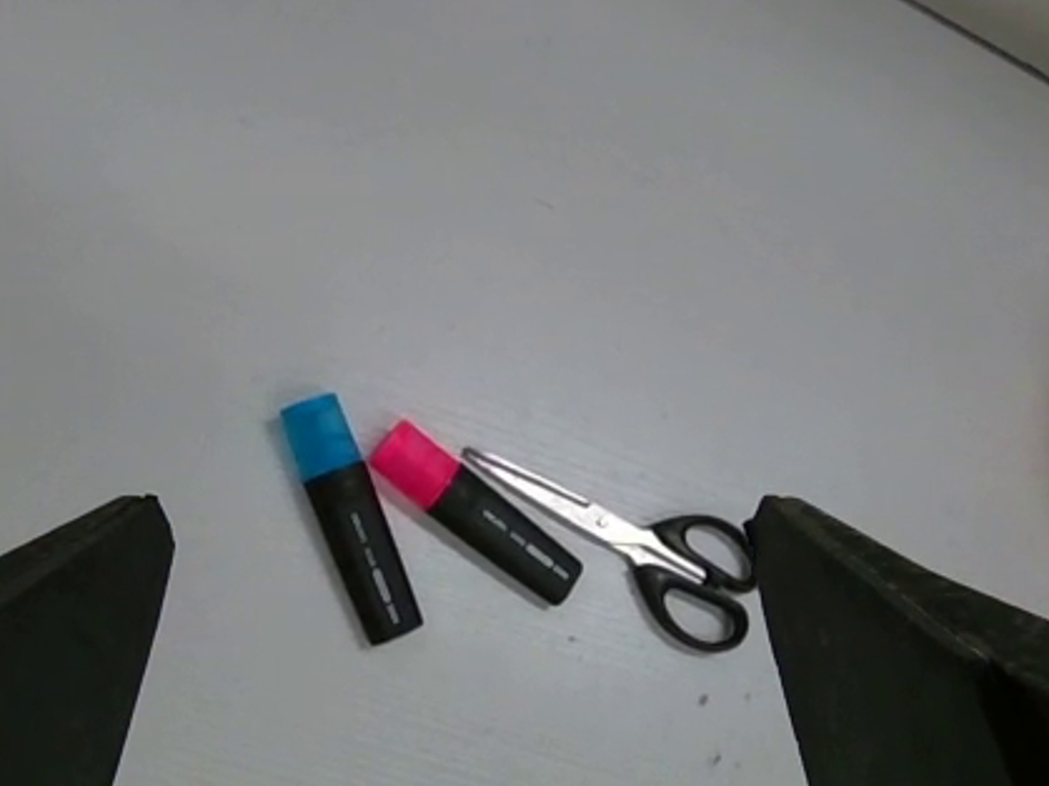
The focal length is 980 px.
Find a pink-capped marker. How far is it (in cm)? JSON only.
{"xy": [459, 501], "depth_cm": 41.6}
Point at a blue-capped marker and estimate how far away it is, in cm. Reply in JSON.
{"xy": [331, 469], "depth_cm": 39.9}
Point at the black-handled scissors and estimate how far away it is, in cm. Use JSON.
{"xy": [667, 564], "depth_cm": 45.8}
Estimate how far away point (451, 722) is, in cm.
40.4
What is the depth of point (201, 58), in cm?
44.9
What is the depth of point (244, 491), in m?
0.399
